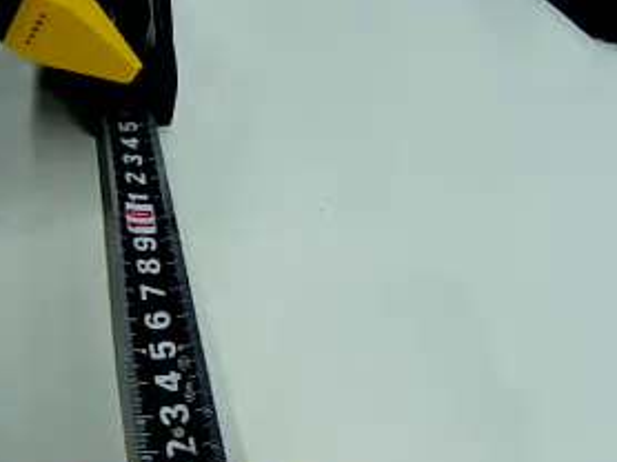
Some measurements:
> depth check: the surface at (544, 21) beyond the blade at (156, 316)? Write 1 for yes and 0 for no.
1
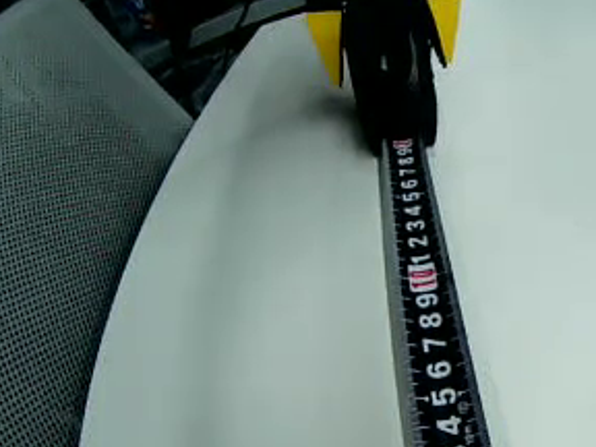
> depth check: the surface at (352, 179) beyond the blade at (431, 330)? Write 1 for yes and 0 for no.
1
